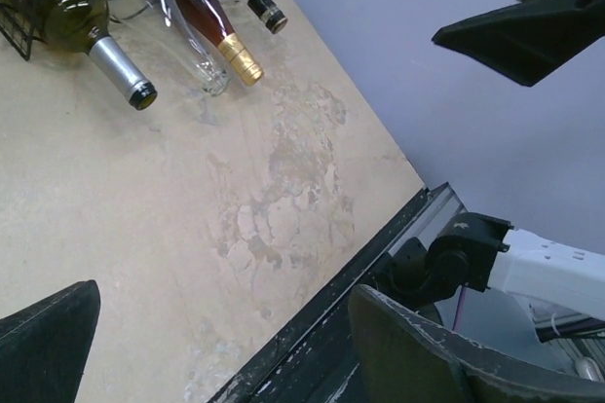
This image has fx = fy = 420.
Prompt: Approaching the wine bottle located at (64, 10) to sweep it over to the gold cap located at (234, 52): come at it from the left or right, in camera terms?
Response: left

Prompt: Looking through the wrist camera, on which side of the gripper would you find the wine bottle located at (64, 10): left or right?
Response: left

